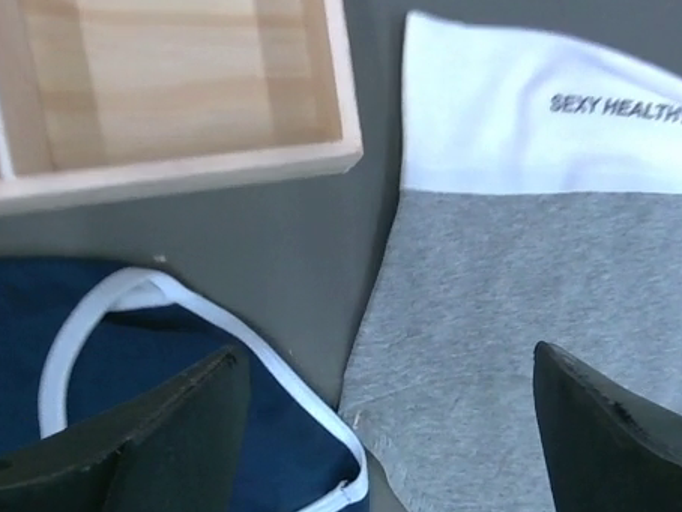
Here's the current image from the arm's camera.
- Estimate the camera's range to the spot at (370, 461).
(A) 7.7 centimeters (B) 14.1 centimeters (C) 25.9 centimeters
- C
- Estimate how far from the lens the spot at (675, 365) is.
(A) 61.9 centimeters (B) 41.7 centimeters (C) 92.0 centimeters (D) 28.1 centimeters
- D
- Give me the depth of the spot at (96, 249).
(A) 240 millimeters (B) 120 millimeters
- A
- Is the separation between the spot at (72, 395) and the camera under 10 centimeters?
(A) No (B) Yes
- A
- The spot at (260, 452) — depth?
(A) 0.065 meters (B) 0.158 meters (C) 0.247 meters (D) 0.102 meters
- C
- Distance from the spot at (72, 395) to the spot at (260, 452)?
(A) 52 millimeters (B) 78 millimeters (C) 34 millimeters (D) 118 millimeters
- B
